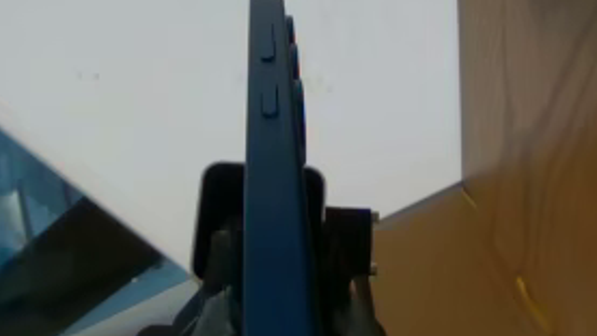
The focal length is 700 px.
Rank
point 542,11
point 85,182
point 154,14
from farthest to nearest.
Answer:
point 85,182, point 154,14, point 542,11

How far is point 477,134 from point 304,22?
278mm

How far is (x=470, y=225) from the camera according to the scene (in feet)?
2.97

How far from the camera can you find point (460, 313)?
0.88 m

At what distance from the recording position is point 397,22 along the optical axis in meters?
0.56

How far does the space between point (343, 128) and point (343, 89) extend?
7.0 cm

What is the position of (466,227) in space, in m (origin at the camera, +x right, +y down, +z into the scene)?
(0.211, 0.072, 0.907)

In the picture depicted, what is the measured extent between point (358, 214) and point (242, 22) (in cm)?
28.5

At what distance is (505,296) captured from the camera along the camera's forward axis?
87.2 cm

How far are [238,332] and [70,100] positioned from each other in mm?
451

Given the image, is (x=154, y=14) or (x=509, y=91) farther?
(x=509, y=91)

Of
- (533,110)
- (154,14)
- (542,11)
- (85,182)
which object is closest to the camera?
(542,11)

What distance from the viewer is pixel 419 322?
881 mm

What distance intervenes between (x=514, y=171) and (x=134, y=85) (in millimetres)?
358

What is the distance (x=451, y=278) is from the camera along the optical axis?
89.0 cm

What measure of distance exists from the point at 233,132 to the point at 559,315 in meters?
0.40

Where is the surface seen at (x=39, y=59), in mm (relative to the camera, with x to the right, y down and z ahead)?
(-171, -72, 448)

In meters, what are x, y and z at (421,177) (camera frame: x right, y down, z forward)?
(0.147, 0.010, 0.862)

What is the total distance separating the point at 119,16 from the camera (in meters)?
0.44

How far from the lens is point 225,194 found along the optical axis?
230mm

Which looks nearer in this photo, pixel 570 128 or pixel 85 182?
pixel 570 128

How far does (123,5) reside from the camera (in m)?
0.43
